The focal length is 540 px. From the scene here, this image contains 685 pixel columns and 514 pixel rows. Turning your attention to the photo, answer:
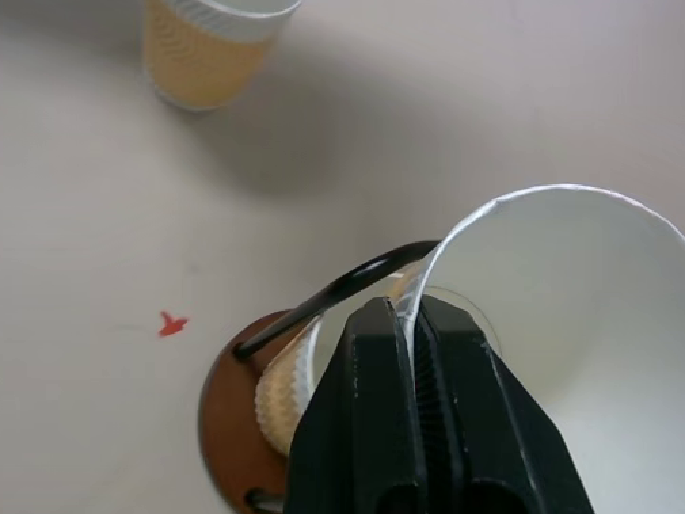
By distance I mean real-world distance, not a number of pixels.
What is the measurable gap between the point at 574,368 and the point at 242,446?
0.498 ft

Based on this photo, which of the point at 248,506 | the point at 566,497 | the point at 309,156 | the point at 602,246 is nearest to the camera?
the point at 566,497

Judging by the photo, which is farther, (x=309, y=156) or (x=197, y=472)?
(x=309, y=156)

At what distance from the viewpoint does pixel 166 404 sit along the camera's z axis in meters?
0.23

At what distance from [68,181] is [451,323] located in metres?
0.23

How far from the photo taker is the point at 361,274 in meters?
0.16

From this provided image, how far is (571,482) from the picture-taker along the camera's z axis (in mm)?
61

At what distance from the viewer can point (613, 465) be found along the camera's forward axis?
4.66 inches

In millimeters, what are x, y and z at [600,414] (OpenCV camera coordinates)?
(62, 38, 128)

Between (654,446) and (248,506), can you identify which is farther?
(248,506)

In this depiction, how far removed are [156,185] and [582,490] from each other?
0.811 feet

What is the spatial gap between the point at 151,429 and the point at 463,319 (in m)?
0.19

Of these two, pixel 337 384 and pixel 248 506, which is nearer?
pixel 337 384

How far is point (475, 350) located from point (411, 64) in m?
0.35

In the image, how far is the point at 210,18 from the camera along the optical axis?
8.50 inches

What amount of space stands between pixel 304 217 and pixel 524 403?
0.24 metres

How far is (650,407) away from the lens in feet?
0.38

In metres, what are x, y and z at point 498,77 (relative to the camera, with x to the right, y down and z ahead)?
(0.126, -0.145, 0.432)

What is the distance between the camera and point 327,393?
0.241 feet

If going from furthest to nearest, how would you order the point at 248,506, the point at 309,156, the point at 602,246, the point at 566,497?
the point at 309,156
the point at 248,506
the point at 602,246
the point at 566,497

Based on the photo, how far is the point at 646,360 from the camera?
0.12 m

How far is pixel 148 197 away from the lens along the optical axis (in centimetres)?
26.3

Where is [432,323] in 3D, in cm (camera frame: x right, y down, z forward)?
(1.3, 1.0, 8.0)
